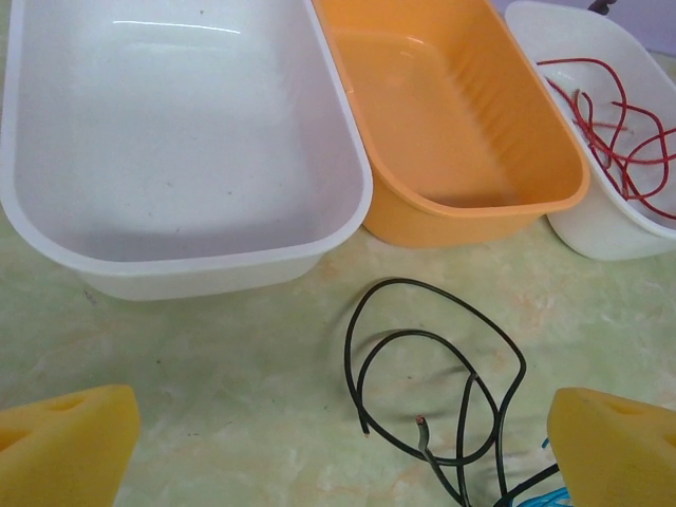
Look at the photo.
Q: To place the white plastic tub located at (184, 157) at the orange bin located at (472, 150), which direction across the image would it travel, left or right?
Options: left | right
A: right
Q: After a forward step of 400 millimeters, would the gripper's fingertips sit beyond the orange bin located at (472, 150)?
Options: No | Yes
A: Yes
